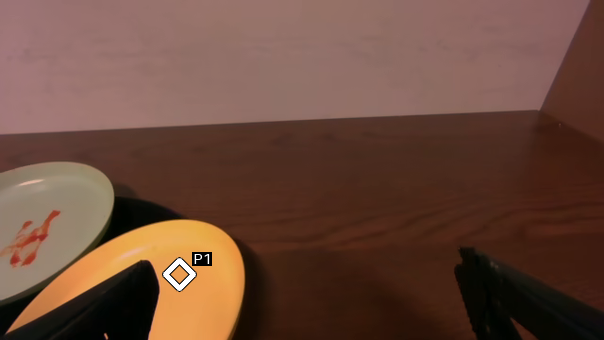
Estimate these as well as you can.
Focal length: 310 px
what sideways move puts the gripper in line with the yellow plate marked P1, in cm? Left 10.7 cm
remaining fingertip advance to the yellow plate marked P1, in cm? Approximately 13.5 cm
